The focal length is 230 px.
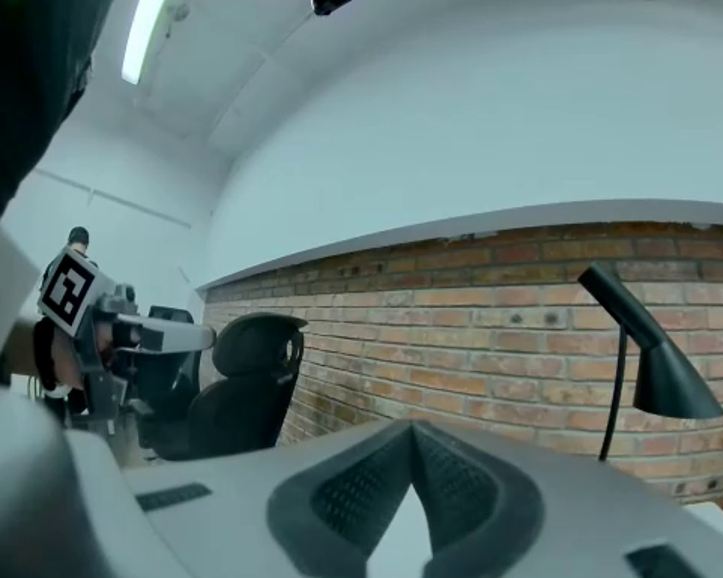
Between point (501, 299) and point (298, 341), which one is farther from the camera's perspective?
point (298, 341)

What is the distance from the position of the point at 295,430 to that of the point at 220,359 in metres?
0.656

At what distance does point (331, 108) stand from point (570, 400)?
169.2 cm

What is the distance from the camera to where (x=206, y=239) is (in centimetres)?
257.1

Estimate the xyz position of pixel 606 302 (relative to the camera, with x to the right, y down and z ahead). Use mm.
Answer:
(339, 11, 207)

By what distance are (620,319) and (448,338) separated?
41.4 centimetres

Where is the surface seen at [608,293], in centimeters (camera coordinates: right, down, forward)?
(33.5, -0.2, 20.3)

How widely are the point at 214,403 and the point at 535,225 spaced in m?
0.793

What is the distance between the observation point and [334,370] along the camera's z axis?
32.74 inches

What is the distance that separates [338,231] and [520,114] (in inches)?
25.67

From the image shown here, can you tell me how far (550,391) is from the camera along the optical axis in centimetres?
37.2

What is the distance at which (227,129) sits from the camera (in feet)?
8.014

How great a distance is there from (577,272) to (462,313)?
0.314m

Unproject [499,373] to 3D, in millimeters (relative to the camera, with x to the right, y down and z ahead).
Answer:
(330, 203, 461)

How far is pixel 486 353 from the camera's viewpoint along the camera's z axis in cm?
49.7

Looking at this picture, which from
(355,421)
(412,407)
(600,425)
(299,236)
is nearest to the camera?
(600,425)

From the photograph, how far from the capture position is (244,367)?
502mm

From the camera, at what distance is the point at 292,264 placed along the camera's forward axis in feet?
3.627

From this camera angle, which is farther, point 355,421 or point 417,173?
point 355,421

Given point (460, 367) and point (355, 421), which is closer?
point (460, 367)

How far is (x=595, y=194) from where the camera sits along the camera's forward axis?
0.293m

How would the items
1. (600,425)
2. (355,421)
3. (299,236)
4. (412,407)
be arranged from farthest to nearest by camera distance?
1. (299,236)
2. (355,421)
3. (412,407)
4. (600,425)

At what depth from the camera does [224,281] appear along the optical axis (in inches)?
70.32
